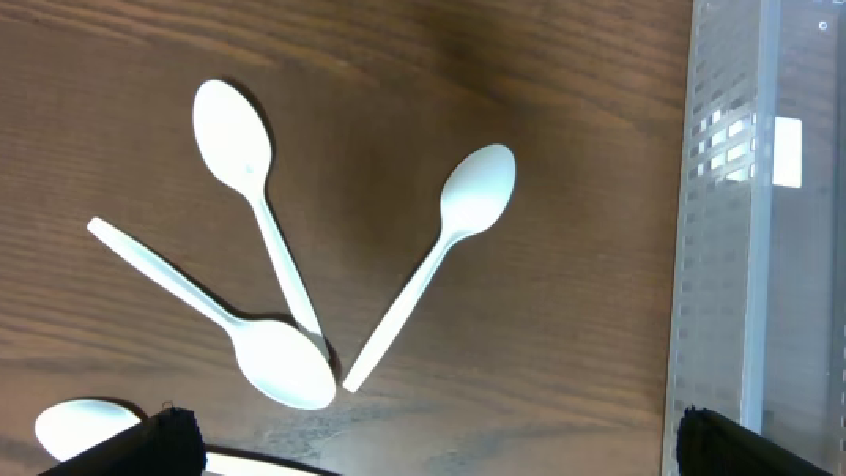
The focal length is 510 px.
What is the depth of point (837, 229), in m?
0.320
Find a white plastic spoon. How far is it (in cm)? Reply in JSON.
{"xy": [478, 191], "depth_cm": 30.3}
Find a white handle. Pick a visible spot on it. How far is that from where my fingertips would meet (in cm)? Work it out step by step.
Where the fingertips would meet: pixel (428, 437), depth ~ 9.5 cm
White handle: pixel (131, 249), depth ~ 28.5 cm
Forward = object depth - fingertip depth = 28.5 - 9.5 = 19.0 cm
Right of the fingertips ~ -16.9 cm
Down from the fingertips ~ -3.7 cm
Distance = sqrt(forward**2 + right**2 + down**2) = sqrt(19.0**2 + (-16.9)**2 + (-3.7)**2) = 25.7 cm
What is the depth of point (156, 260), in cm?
28.6
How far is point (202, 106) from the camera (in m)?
0.288
